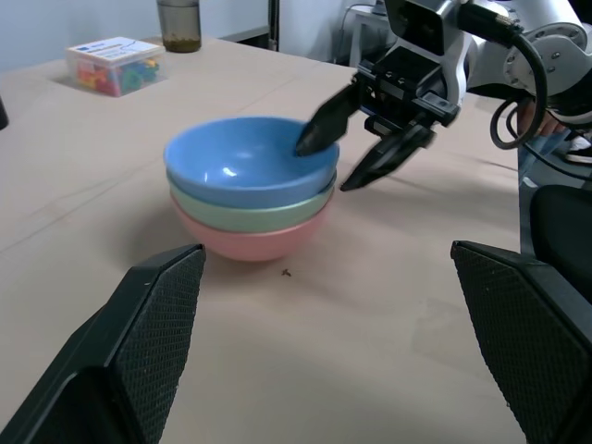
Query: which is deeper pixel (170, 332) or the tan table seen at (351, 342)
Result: tan table seen at (351, 342)
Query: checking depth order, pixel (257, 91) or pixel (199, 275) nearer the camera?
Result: pixel (199, 275)
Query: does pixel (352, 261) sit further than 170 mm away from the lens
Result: yes
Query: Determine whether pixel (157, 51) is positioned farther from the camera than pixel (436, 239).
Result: yes
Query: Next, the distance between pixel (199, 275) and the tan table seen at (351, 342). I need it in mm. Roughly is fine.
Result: 188
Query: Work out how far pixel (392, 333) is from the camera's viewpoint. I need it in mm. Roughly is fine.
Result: 268
